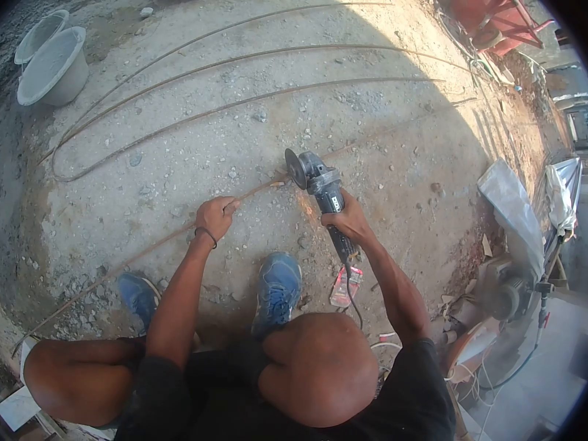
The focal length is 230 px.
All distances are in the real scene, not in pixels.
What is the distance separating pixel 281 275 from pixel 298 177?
0.722 ft

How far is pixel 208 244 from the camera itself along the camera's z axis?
0.428 meters

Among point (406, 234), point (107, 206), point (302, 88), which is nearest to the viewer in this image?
point (107, 206)

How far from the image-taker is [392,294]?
390 millimetres

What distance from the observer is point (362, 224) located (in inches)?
17.69

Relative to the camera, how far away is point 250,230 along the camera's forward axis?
54.7 cm

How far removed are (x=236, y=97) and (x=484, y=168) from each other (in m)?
1.122

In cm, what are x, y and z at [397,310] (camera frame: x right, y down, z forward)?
(20.0, 16.8, 37.4)

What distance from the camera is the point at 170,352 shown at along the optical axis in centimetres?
24.4

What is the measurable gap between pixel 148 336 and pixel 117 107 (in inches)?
22.06

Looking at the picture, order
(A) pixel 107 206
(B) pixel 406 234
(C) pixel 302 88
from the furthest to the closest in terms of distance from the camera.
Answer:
(B) pixel 406 234 → (C) pixel 302 88 → (A) pixel 107 206

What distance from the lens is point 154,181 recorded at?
1.518 ft

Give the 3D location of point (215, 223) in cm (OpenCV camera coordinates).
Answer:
(-16.0, 0.5, 44.1)

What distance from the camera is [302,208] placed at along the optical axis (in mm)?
586

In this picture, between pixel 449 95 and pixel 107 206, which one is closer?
pixel 107 206

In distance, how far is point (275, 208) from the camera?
1.853 ft

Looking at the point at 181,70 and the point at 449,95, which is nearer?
the point at 181,70

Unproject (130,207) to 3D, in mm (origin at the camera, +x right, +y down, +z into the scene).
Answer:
(-405, -36, 453)

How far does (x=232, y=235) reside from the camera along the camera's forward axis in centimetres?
53.4

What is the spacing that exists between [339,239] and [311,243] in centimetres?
11.9

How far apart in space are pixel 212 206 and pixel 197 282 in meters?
0.159

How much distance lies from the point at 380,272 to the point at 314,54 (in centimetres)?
64.1

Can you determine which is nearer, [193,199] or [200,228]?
[200,228]
